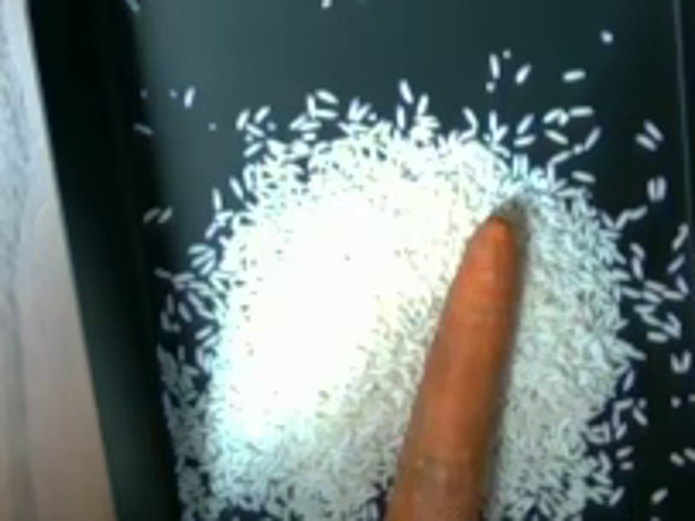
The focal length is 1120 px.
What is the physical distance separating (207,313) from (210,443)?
44 millimetres

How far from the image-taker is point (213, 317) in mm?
348

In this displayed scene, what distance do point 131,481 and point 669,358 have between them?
17.0 centimetres

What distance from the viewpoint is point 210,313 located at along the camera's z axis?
1.139 feet

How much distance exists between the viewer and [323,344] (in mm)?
349

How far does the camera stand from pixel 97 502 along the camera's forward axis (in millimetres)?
369

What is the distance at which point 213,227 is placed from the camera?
339mm

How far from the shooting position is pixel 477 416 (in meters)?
0.337

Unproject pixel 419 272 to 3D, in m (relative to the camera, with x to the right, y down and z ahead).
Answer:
(0.022, 0.003, 0.342)

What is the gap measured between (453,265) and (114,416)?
0.112 metres

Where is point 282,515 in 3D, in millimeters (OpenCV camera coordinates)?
(-21, 82, 366)

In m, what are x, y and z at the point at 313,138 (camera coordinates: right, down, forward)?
(-0.011, -0.037, 0.331)

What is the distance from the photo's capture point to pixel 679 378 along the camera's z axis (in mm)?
352

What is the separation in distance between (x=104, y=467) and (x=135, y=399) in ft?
0.113

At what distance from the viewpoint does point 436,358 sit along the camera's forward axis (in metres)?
0.335

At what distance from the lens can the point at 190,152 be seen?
1.094 feet

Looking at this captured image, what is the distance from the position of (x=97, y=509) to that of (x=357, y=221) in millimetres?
130

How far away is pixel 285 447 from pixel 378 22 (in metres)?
0.137
